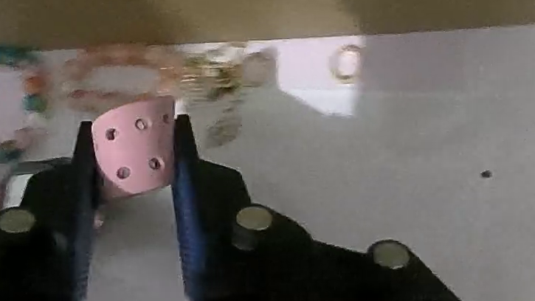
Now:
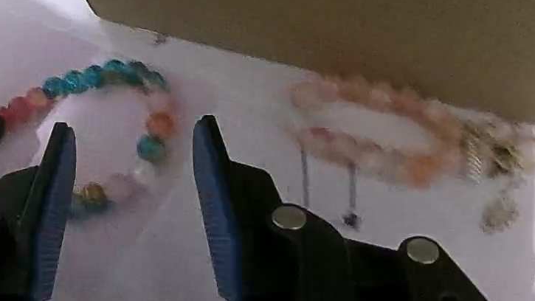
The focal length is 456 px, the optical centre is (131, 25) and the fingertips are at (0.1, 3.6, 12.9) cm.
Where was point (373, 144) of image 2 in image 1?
[112, 94]
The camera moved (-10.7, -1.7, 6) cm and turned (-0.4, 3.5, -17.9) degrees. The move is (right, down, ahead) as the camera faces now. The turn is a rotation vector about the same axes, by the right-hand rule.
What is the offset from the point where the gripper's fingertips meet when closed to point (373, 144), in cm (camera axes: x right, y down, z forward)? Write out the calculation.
Match in image 1: (112, 94)
Lens distortion: too large to triangulate
Depth ≈ 13.3 cm
Right of the camera ≈ 8.0 cm
Down from the camera ≈ 4.0 cm
Offset = (right, down, depth) - fingertips = (8.0, 4.0, 13.3) - (0.1, 3.6, 12.9) = (7.9, 0.4, 0.4) cm
Between the fingers? no
